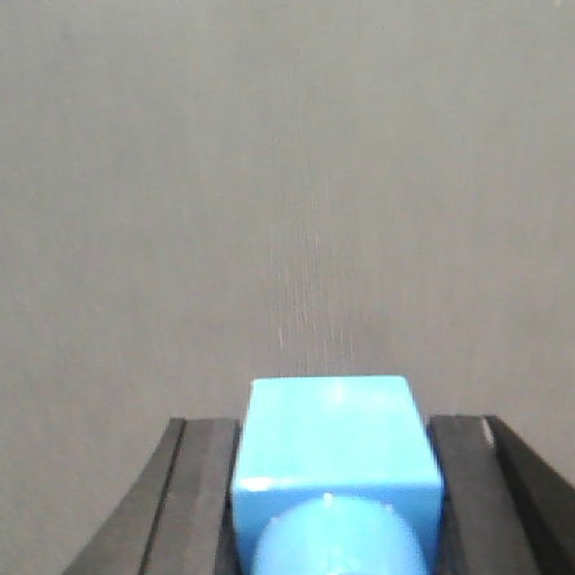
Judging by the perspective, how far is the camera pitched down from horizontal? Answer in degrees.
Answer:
~47°
